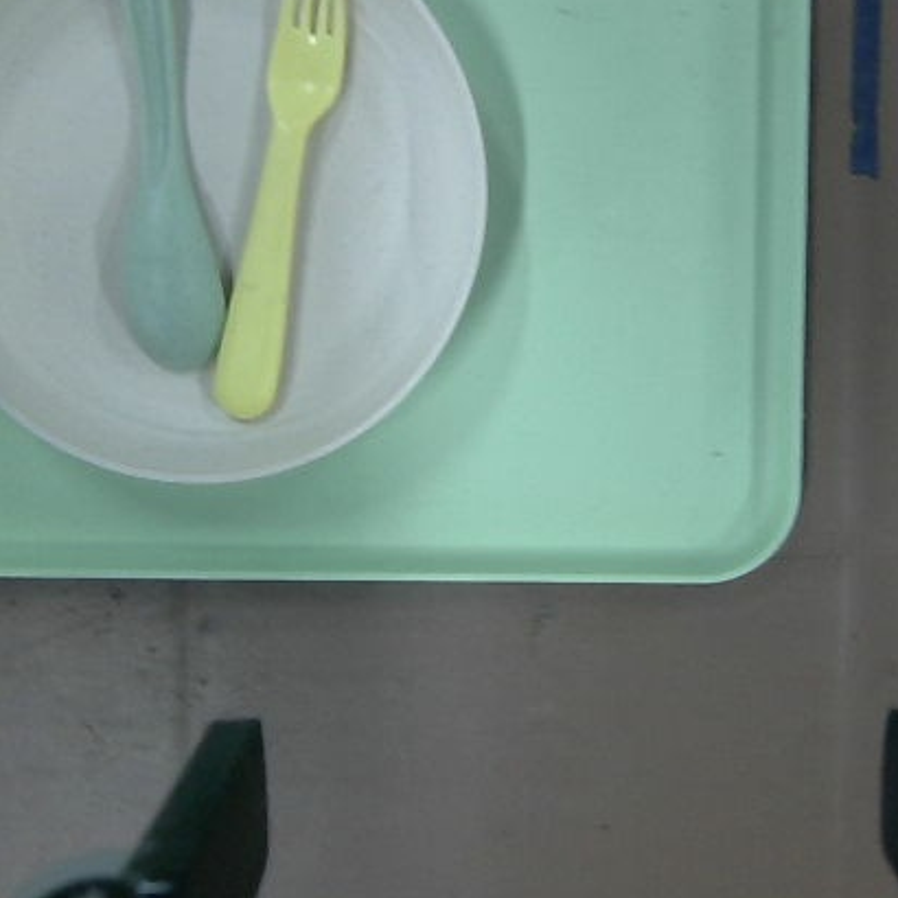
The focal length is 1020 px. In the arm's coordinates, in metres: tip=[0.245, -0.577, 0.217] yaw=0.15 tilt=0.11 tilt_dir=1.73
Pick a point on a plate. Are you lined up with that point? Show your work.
Plate: pixel (18, 139)
Going straight down, the gripper lands at: (528, 530)
Gap right in the picture ≈ -0.181 m
Gap up in the picture ≈ 0.147 m
Picture right, in the arm's axes = (cos(yaw), sin(yaw)) = (cos(0.15), sin(0.15)) = (0.989, 0.149)
Picture up, in the arm's axes = (-sin(yaw), cos(yaw)) = (-0.149, 0.989)
Move = gap right · picture right + gap up · picture up = -0.181 · (0.989, 0.149) + 0.147 · (-0.149, 0.989) = (-0.201, 0.118) m
Goal = tip + move = (0.245, -0.577) + (-0.201, 0.118) = (0.044, -0.459) m
Length of the move = √((-0.201)² + 0.118²) = 0.233 m
Lined up (within 0.02 m)? 0.233 ≥ 0.02, so no
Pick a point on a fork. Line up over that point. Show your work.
Fork: pixel (301, 79)
Going straight down, the gripper lands at: (528, 530)
Gap right in the picture ≈ -0.077 m
Gap up in the picture ≈ 0.164 m
Picture right, in the arm's axes = (cos(yaw), sin(yaw)) = (cos(0.15), sin(0.15)) = (0.989, 0.149)
Picture up, in the arm's axes = (-sin(yaw), cos(yaw)) = (-0.149, 0.989)
Move = gap right · picture right + gap up · picture up = -0.077 · (0.989, 0.149) + 0.164 · (-0.149, 0.989) = (-0.101, 0.151) m
Goal = tip + move = (0.245, -0.577) + (-0.101, 0.151) = (0.144, -0.426) m
Length of the move = √((-0.101)² + 0.151²) = 0.182 m
Lined up already (within 0.02 m)? 0.182 ≥ 0.02, so no
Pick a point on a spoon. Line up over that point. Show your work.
Spoon: pixel (174, 296)
Going straight down, the gripper lands at: (528, 530)
Gap right in the picture ≈ -0.126 m
Gap up in the picture ≈ 0.089 m
Picture right, in the arm's axes = (cos(yaw), sin(yaw)) = (cos(0.15), sin(0.15)) = (0.989, 0.149)
Picture up, in the arm's axes = (-sin(yaw), cos(yaw)) = (-0.149, 0.989)
Move = gap right · picture right + gap up · picture up = -0.126 · (0.989, 0.149) + 0.089 · (-0.149, 0.989) = (-0.138, 0.069) m
Goal = tip + move = (0.245, -0.577) + (-0.138, 0.069) = (0.107, -0.508) m
Length of the move = √((-0.138)² + 0.069²) = 0.154 m
Lined up already (within 0.02 m)? 0.154 ≥ 0.02, so no
